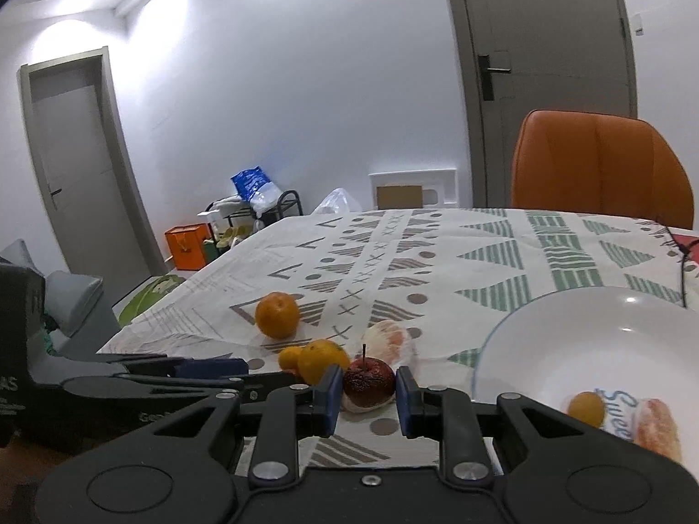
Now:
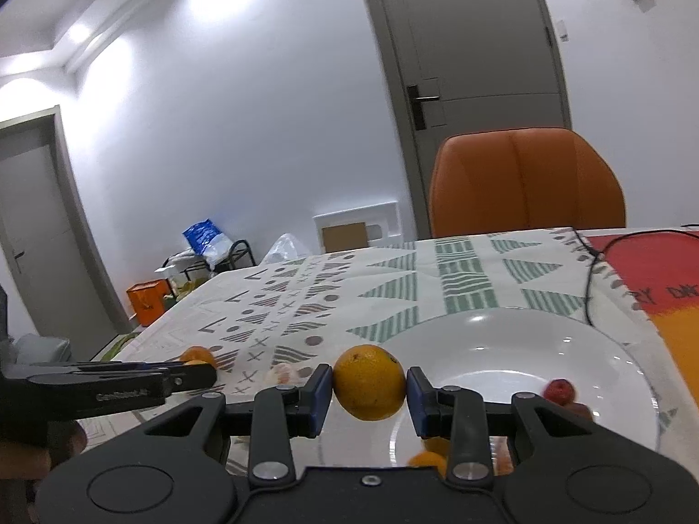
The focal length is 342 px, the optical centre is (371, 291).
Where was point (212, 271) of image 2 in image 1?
[258, 219]
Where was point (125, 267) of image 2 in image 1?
[166, 209]
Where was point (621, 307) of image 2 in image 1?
out of view
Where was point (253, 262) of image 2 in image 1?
[301, 214]
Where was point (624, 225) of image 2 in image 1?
[691, 228]
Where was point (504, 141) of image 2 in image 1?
[586, 123]
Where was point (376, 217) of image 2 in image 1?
[434, 182]
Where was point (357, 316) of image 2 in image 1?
[461, 277]
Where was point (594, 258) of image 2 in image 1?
[683, 255]
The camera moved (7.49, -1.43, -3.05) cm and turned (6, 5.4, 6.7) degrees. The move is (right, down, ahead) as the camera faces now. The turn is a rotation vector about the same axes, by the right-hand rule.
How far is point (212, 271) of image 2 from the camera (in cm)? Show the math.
In image 1: (258, 219)
Lens distortion: too large to triangulate
Estimated depth ≈ 192.8 cm
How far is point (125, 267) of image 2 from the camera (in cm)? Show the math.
In image 1: (166, 209)
Lens distortion: too large to triangulate
Estimated depth ≈ 226.1 cm
